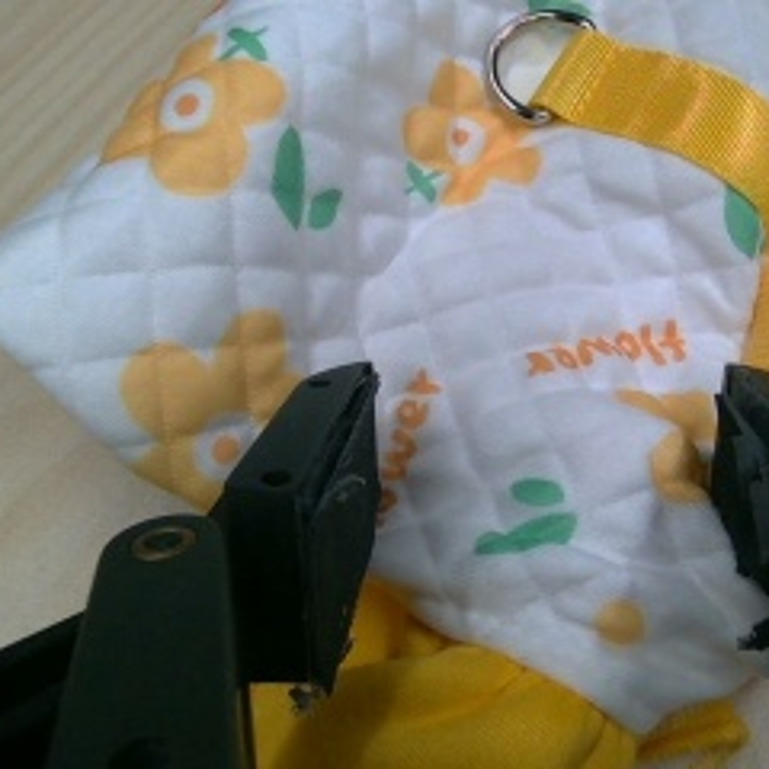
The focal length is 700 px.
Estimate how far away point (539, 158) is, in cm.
11.7
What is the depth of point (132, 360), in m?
0.09
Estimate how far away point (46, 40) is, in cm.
16.8
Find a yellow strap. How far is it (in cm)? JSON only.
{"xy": [639, 94], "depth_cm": 11.1}
